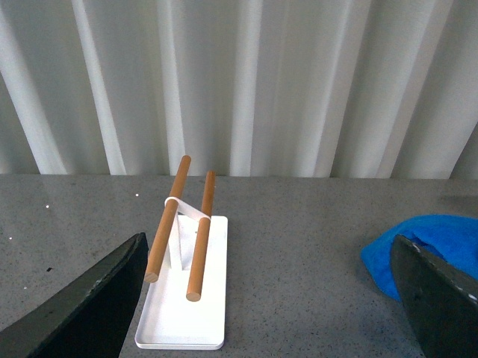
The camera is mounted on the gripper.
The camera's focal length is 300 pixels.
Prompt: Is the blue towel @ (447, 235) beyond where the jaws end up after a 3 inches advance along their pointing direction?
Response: yes

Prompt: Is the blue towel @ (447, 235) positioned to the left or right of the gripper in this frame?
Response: That's right.

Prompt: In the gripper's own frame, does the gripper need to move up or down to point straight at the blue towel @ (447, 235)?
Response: Go down.

